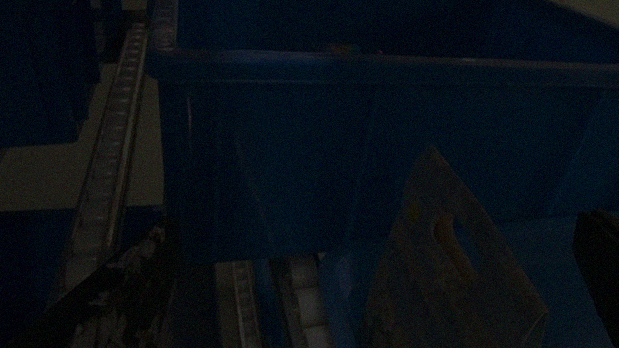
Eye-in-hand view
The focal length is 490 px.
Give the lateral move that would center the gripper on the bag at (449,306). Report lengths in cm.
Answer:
4.5 centimetres right
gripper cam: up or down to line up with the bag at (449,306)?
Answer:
down
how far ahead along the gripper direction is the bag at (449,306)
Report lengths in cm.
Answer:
8.3 centimetres
